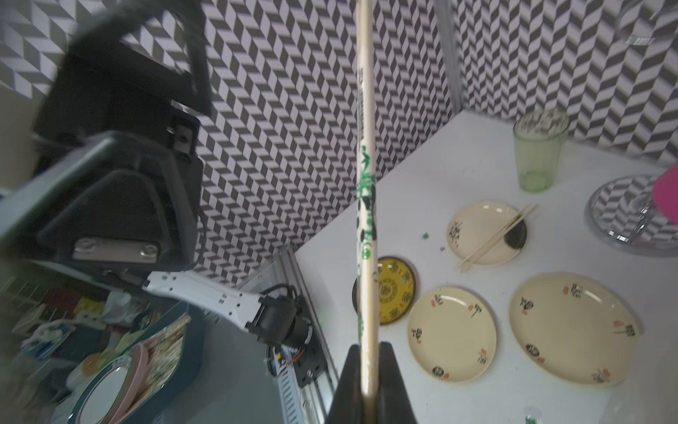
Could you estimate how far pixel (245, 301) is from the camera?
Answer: About 445 millimetres
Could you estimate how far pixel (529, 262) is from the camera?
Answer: About 441 millimetres
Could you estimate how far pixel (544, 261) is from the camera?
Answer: About 430 millimetres
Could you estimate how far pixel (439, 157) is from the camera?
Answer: About 709 millimetres
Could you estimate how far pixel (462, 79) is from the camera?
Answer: About 729 millimetres
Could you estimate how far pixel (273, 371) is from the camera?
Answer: About 522 millimetres
